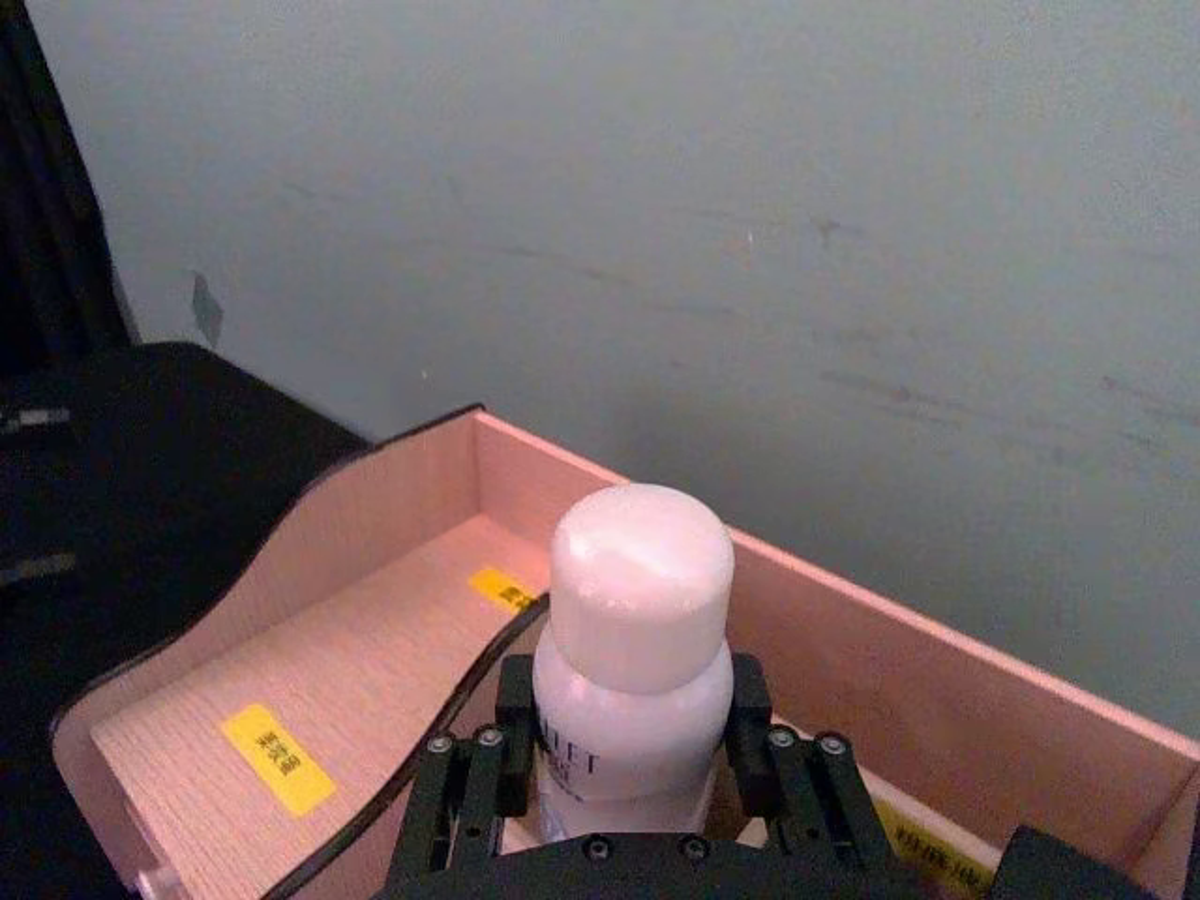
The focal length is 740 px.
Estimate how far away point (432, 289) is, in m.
0.465
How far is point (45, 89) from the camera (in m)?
0.732
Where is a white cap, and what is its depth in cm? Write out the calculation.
Location: (640, 552)
Endpoints: (638, 692), (644, 484)
Size in pixels = √((644 − 638)² + (692 − 484)²) = 208 px
Real size ≈ 3.8 cm
Distance from the camera = focal length × real size / size in pixels = 740 × 3.8 / 208 = 13.5 cm
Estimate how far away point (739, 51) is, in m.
0.281
